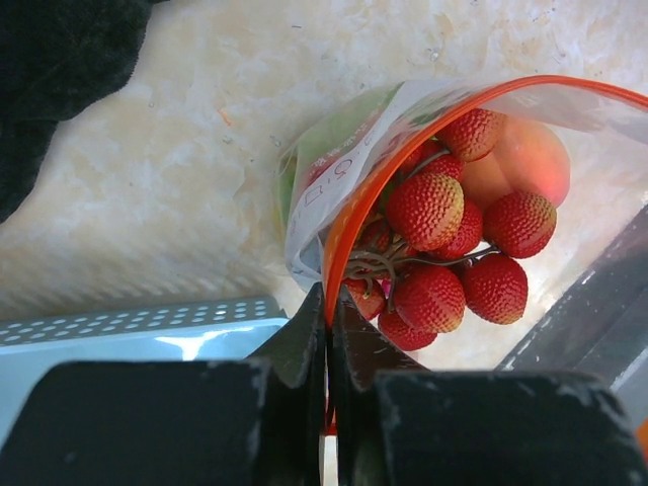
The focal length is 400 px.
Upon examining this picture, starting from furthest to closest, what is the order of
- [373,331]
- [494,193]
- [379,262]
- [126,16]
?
[126,16] → [494,193] → [379,262] → [373,331]

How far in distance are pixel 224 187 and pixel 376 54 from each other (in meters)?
0.168

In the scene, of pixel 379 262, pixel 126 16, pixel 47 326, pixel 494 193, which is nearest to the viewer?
pixel 379 262

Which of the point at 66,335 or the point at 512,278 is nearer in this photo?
the point at 512,278

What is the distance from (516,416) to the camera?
31 mm

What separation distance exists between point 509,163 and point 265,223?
0.641 feet

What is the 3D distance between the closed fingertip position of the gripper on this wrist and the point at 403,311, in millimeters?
67

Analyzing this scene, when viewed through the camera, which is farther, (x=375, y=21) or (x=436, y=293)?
(x=375, y=21)

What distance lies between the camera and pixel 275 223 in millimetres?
335

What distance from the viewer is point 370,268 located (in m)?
0.193

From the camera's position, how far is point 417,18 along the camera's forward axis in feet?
1.080

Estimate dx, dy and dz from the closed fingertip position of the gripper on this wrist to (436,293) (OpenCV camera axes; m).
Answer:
(0.053, 0.005, 0.047)

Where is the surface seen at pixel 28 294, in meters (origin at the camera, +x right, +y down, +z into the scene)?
(-0.236, 0.040, 0.307)

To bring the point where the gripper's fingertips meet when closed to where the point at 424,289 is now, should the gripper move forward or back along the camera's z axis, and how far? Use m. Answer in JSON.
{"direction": "forward", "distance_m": 0.048}

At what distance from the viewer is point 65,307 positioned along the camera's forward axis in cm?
31.4

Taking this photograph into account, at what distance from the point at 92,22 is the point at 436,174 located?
209 mm

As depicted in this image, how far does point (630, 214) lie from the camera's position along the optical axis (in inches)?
15.77

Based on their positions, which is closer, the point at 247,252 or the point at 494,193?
the point at 494,193

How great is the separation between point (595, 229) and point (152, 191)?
0.419 m

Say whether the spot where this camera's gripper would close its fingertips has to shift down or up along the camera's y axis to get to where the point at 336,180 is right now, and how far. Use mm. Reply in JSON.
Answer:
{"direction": "up", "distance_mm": 44}

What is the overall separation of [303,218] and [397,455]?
0.142m

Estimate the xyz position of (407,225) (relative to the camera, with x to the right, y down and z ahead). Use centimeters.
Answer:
(3.6, -0.9, 18.4)

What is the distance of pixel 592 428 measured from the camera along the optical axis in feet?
0.101

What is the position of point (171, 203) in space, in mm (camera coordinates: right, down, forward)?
(-126, -33, 316)

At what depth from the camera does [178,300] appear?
0.330 meters

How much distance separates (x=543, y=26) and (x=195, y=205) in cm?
34.3

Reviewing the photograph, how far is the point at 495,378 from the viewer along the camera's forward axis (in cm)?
3.3
